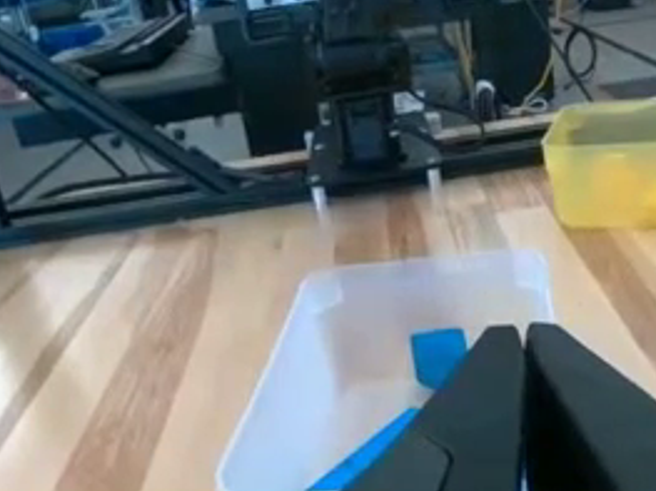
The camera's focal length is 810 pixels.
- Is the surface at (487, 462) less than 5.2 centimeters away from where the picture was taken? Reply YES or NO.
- NO.
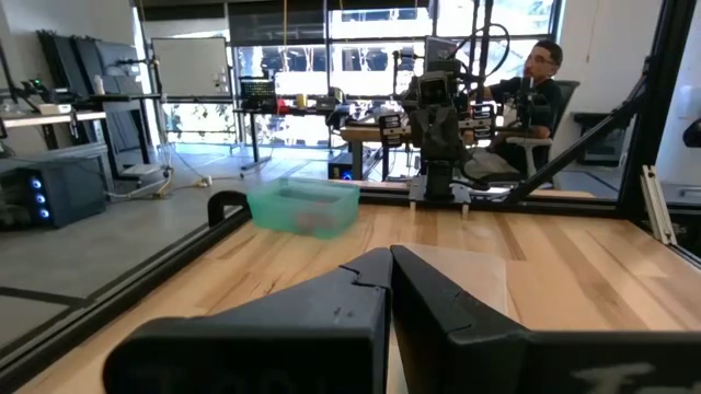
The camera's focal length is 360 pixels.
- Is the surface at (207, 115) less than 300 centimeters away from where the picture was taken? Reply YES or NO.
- NO.
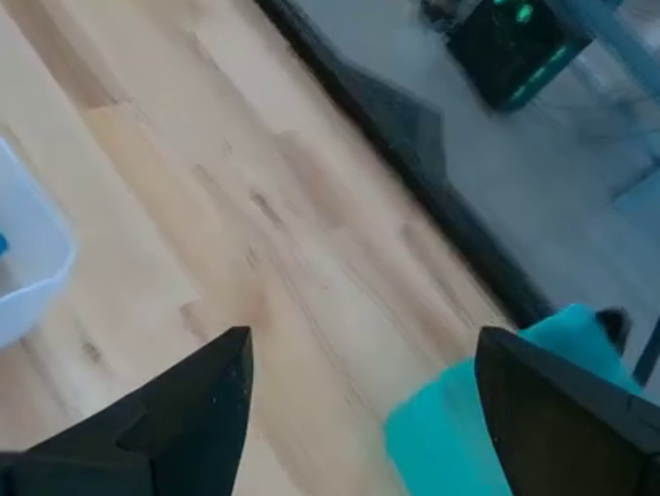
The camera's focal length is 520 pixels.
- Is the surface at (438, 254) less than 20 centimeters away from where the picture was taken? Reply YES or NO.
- NO.
